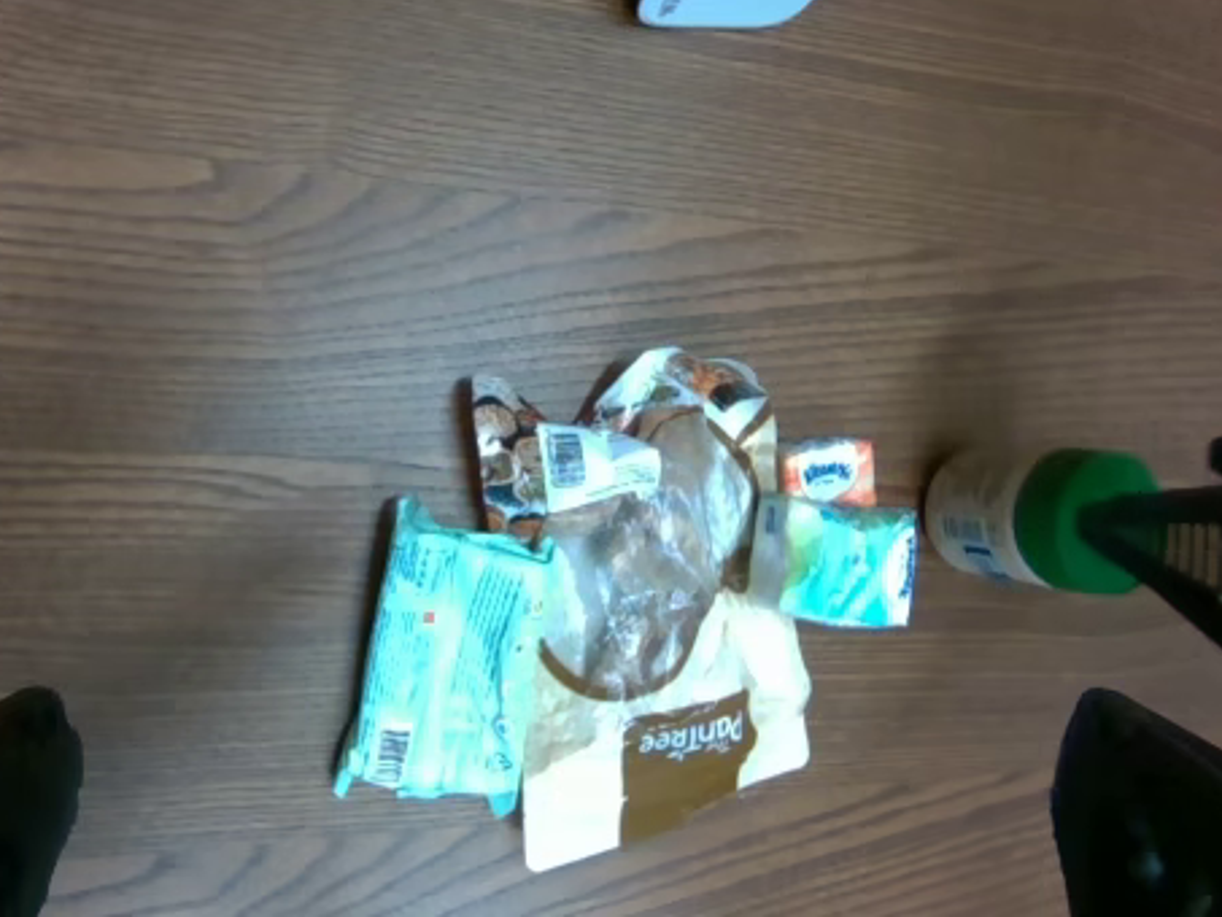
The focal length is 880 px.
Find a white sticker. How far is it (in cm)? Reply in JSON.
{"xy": [602, 462], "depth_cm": 36.4}
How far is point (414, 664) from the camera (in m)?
0.36
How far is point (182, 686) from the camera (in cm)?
35.6
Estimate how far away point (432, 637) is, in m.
0.36
